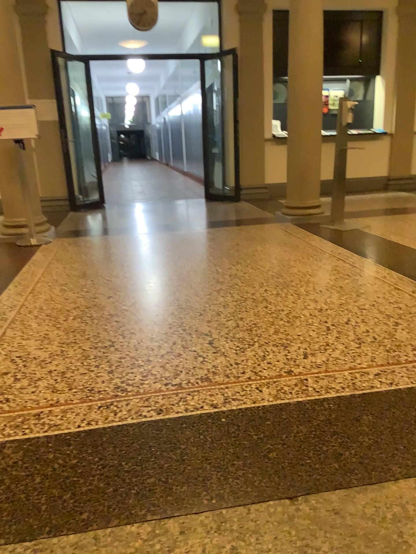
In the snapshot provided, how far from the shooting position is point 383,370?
1.93 m

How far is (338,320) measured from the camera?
248cm

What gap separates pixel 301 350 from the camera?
2137mm

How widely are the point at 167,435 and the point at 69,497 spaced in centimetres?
37

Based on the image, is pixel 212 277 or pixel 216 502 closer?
pixel 216 502

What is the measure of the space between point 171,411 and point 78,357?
2.23 feet

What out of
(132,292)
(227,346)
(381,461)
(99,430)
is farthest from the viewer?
(132,292)

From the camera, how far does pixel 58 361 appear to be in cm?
213

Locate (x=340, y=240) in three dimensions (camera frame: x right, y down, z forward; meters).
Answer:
(1.30, -0.30, 4.50)

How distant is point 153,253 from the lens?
4.16 meters

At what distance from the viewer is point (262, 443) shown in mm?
1484

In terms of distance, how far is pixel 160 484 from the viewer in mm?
1325

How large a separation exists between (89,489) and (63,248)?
3.46 meters

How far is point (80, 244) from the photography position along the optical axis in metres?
4.64

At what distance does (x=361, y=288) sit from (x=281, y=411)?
5.22 ft

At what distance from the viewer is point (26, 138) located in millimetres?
4566

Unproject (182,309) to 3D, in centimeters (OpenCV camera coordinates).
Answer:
(-15, 23, 275)

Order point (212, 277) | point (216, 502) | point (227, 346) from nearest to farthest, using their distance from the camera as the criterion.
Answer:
point (216, 502) → point (227, 346) → point (212, 277)

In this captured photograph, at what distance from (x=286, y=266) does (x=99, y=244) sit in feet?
6.52

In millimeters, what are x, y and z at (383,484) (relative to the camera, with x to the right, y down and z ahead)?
(494, 599, 1286)

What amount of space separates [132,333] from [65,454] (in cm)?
99

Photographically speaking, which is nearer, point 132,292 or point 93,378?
point 93,378

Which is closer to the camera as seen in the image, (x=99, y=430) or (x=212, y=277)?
(x=99, y=430)
